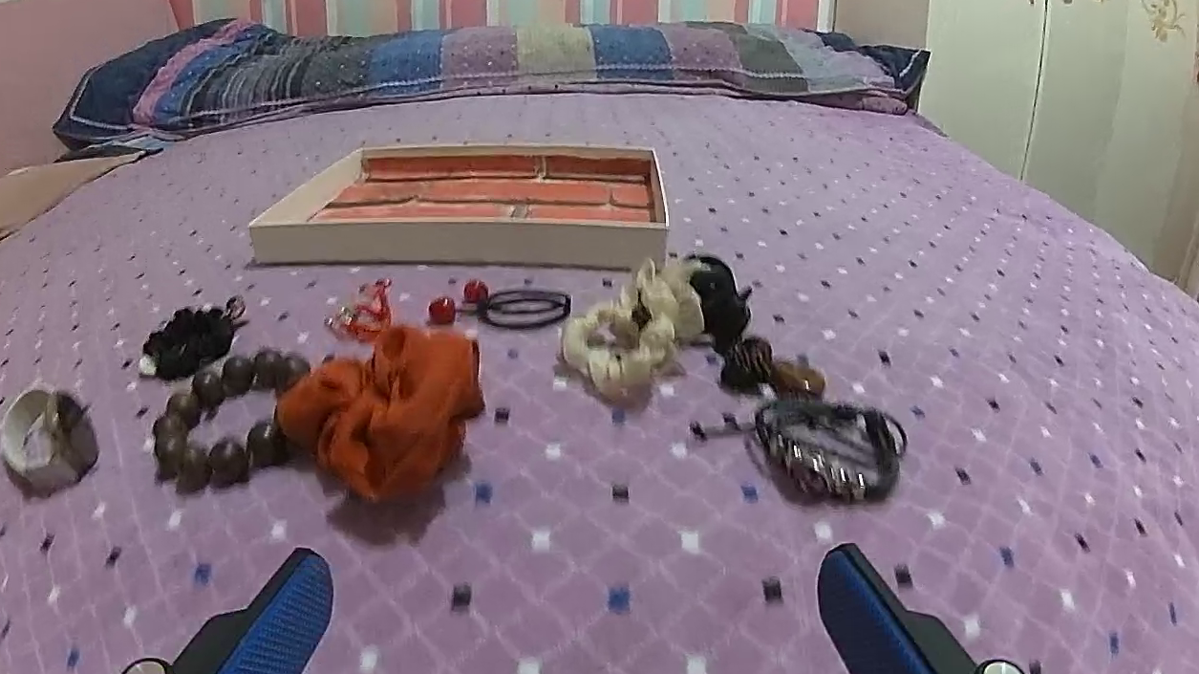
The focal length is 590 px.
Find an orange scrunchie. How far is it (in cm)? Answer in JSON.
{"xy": [381, 423], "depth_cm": 19.2}
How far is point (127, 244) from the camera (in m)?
0.527
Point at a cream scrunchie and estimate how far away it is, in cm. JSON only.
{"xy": [610, 358], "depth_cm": 29.3}
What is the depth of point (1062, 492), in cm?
21.1
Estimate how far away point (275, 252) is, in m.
0.432
